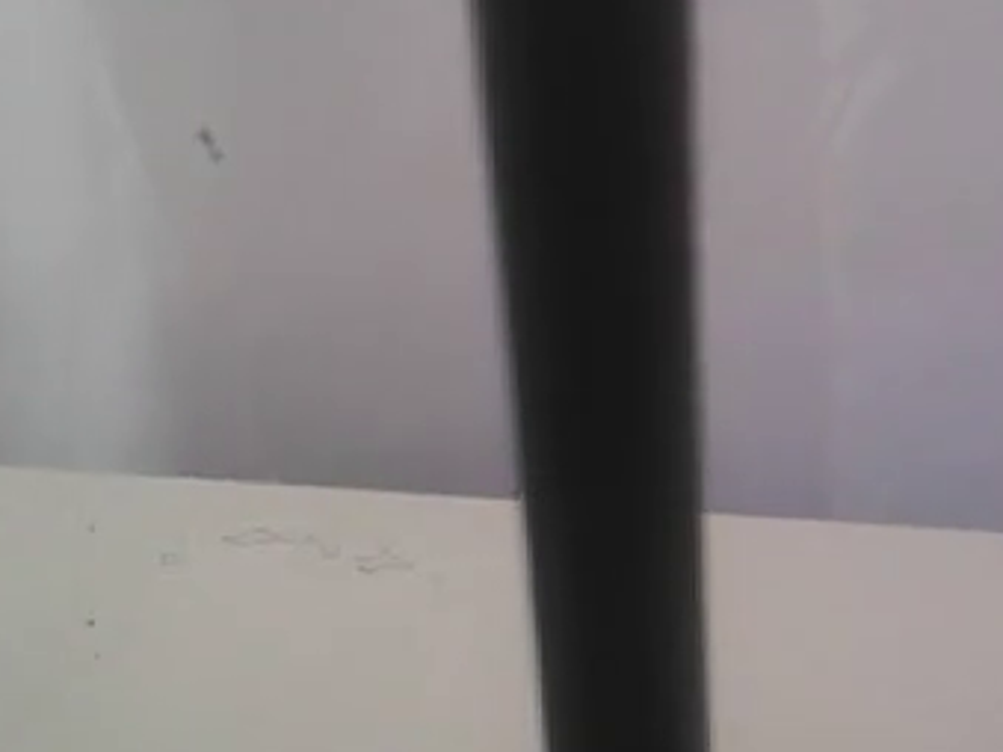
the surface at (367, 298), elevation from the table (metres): 0.034
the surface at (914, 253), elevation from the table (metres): 0.056
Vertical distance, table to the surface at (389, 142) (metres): 0.097
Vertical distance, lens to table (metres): 0.336
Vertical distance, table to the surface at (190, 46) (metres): 0.130
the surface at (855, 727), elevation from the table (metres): 0.000
